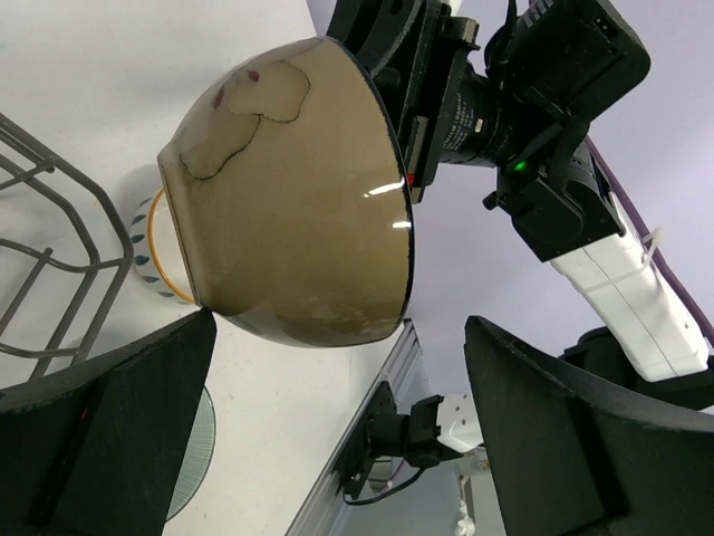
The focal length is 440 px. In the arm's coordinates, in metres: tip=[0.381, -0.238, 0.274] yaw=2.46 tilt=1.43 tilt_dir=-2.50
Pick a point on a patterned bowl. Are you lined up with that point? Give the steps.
Patterned bowl: at (164, 281)
Going straight down, the gripper lands: left of the image
Offset right in the image: about 0.080 m
Offset up in the image: about 0.084 m
Image right, in the arm's axes = (cos(yaw), sin(yaw)) = (cos(2.46), sin(2.46)) = (-0.777, 0.630)
Image up, in the arm's axes = (-sin(yaw), cos(yaw)) = (-0.630, -0.777)
Move = offset right * image right + offset up * image up = 0.080 * (-0.777, 0.630) + 0.084 * (-0.630, -0.777) = (-0.115, -0.015) m
Target = tip + move = (0.381, -0.238) + (-0.115, -0.015) = (0.266, -0.253) m
Distance to move = sqrt((-0.115)^2 + (-0.015)^2) = 0.116 m
Lined up (within 0.02 m)? 0.116 >= 0.02, so no
